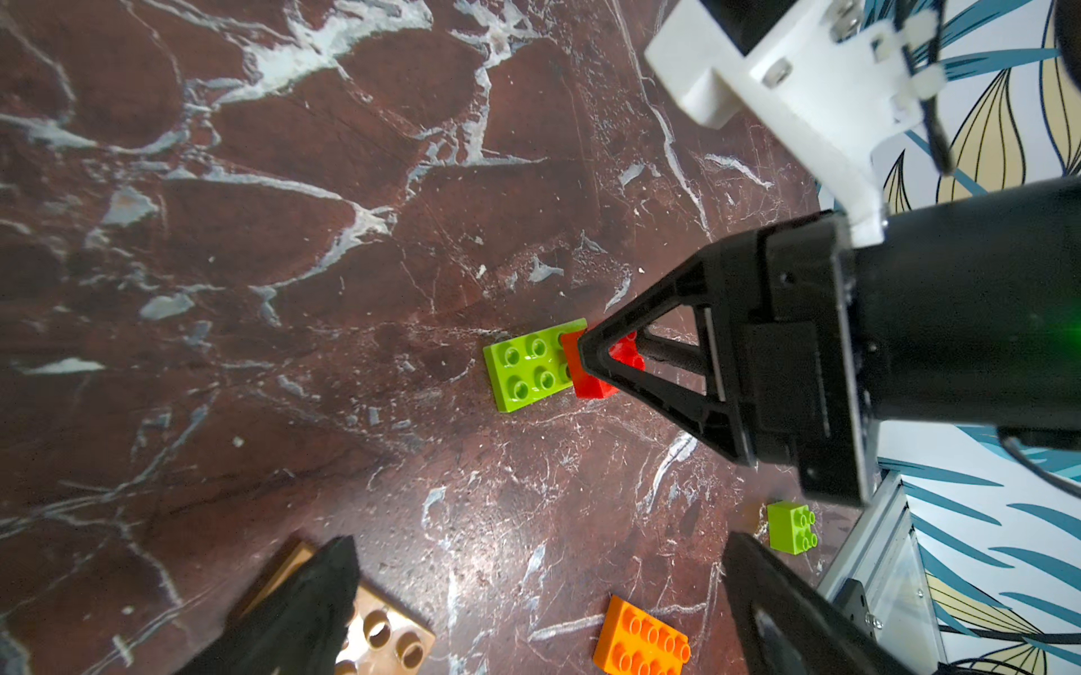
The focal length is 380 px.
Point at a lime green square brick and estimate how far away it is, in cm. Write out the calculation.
Position in the image: (527, 361)
Edges: (532, 333), (550, 394)
Size in the image = sqrt((550 - 532)**2 + (394 - 333)**2) = 64 px
True size ~ 3.0 cm
Depth = focal length * true size / size in the image = 380 * 3.0 / 64 = 17.8 cm
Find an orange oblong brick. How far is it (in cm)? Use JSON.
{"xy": [639, 645], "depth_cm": 21.0}
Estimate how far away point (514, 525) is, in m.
0.19
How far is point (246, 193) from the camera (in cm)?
14.2
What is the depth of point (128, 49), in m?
0.13
